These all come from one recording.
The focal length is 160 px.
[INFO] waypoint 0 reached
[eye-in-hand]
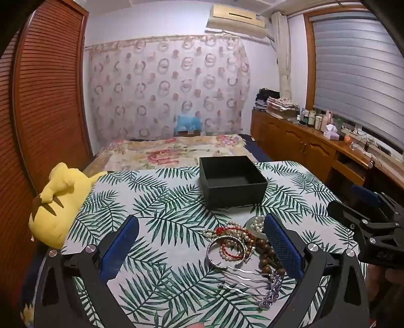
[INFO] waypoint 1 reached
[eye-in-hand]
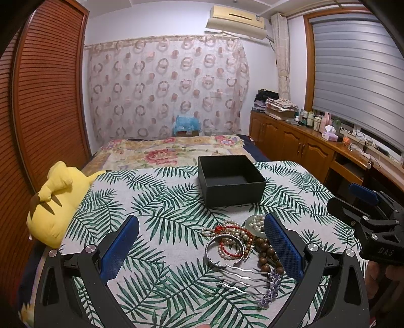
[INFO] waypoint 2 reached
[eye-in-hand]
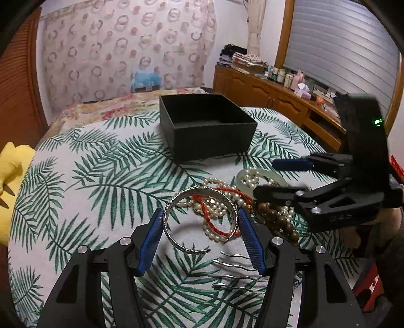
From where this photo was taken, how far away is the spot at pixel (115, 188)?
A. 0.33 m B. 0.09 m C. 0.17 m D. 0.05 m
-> C. 0.17 m
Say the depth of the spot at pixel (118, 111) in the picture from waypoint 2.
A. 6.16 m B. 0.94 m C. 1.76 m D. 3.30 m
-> B. 0.94 m
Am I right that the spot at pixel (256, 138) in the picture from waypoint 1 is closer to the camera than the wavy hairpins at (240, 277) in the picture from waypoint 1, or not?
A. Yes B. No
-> B. No
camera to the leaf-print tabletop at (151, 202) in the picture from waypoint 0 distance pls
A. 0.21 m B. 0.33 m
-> B. 0.33 m
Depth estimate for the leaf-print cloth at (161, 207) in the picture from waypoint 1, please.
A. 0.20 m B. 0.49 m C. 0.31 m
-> C. 0.31 m
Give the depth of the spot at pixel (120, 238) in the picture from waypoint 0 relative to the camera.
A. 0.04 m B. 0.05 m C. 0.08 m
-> C. 0.08 m
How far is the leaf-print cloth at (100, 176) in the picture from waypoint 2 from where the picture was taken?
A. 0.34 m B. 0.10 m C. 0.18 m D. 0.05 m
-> C. 0.18 m
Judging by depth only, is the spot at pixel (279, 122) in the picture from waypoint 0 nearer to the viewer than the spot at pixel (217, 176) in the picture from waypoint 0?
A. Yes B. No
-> B. No
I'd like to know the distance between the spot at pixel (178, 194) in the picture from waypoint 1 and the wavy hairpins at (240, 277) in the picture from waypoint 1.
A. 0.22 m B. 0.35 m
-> A. 0.22 m
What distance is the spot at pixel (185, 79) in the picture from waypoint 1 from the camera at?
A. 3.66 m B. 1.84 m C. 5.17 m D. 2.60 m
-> B. 1.84 m
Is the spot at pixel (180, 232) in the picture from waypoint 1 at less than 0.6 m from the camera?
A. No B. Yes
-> B. Yes
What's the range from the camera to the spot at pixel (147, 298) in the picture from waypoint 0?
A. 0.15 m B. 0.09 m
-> A. 0.15 m
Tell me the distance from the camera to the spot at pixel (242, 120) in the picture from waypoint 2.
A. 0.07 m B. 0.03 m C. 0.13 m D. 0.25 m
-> D. 0.25 m
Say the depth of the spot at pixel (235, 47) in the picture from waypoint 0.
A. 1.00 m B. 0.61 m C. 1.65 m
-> C. 1.65 m
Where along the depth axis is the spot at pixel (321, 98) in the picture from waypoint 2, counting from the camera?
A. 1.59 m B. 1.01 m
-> B. 1.01 m
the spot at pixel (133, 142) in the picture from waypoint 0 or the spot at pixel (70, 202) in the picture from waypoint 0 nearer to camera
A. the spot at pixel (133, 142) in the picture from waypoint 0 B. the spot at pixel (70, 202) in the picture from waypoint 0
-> B. the spot at pixel (70, 202) in the picture from waypoint 0
